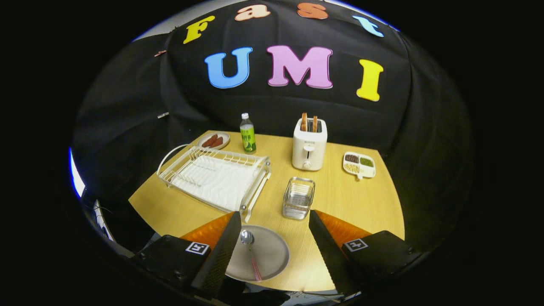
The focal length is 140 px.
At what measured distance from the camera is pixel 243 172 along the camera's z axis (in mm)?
521

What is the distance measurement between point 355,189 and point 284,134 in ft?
1.837

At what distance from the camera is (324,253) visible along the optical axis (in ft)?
0.274

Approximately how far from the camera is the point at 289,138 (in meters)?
0.740

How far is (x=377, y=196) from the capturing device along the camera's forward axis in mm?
382

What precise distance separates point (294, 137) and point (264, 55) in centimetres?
56.1

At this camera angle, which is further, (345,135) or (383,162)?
(345,135)

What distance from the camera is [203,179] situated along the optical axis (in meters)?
0.495

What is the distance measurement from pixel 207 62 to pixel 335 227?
39.91 inches

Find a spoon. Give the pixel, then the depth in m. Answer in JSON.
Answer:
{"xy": [250, 250], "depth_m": 0.276}

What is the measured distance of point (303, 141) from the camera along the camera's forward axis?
0.460 m

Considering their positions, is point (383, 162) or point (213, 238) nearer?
point (213, 238)

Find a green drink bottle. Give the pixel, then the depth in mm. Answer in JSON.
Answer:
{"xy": [247, 134], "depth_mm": 574}

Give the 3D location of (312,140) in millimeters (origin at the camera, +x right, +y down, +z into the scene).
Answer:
(122, -69, 449)

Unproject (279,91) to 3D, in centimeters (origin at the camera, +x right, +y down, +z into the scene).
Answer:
(2.1, -41.4, 67.2)

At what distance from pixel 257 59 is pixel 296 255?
3.093 feet

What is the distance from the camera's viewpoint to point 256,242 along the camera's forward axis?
0.299m

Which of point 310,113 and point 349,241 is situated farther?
point 310,113

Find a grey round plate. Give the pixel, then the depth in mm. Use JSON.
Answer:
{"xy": [267, 253], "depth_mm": 270}

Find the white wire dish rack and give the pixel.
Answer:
(214,174)

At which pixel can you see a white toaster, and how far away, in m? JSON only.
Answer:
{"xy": [309, 144], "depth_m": 0.458}

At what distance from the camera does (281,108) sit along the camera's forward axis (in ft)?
2.414

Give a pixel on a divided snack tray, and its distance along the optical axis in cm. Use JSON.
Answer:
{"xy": [359, 165], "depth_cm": 51.2}
